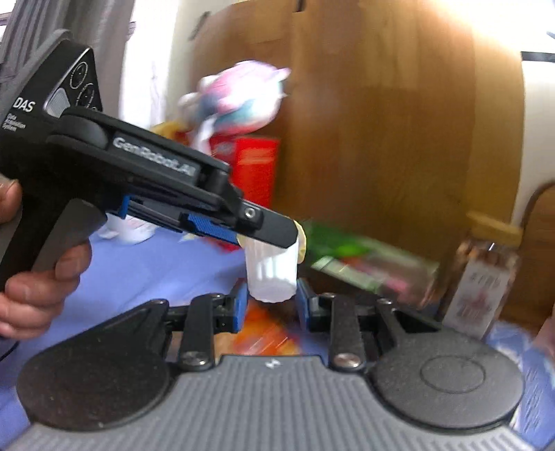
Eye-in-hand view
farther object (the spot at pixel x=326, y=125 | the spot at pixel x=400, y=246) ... spot at pixel x=326, y=125
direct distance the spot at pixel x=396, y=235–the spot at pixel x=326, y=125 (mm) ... 218
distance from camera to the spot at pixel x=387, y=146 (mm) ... 348
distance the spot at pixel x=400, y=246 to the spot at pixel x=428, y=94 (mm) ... 225
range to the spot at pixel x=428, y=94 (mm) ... 278
